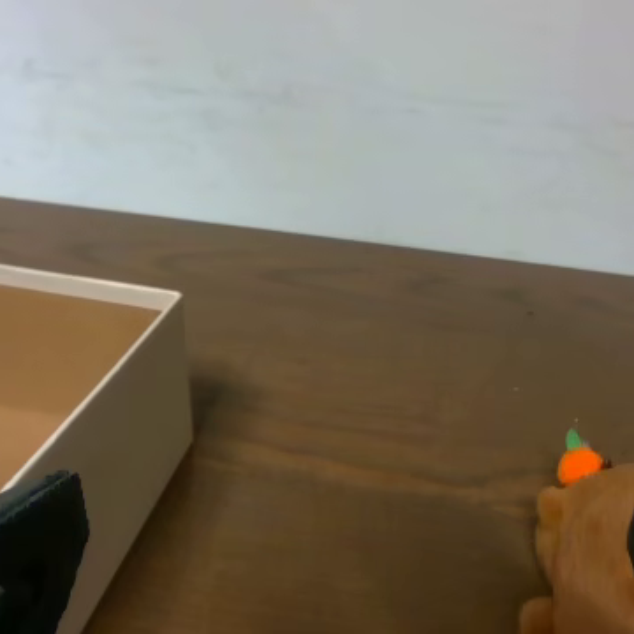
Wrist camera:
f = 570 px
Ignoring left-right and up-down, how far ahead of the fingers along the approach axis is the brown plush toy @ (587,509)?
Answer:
11.4 cm.
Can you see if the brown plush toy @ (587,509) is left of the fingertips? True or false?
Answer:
False.
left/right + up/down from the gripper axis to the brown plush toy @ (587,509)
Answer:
Right 10.0 cm, down 10.4 cm.
